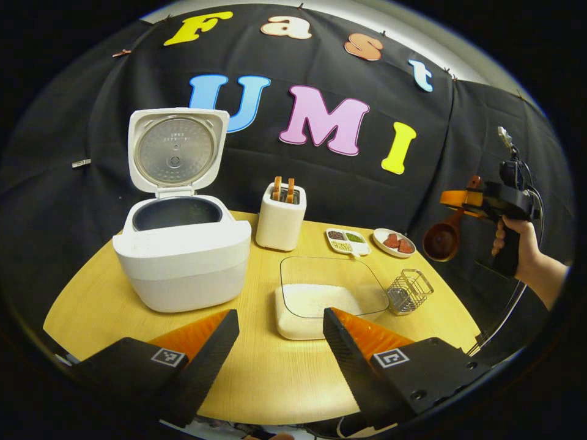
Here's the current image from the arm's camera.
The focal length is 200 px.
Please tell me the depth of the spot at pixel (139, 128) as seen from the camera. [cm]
28.2 centimetres

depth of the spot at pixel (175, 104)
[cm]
53.5 centimetres

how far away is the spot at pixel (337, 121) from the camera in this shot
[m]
0.678 metres

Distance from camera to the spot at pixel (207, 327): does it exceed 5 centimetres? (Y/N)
Y

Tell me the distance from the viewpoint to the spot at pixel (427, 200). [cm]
84.5 centimetres

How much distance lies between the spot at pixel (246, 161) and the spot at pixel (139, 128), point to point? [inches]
17.9 inches

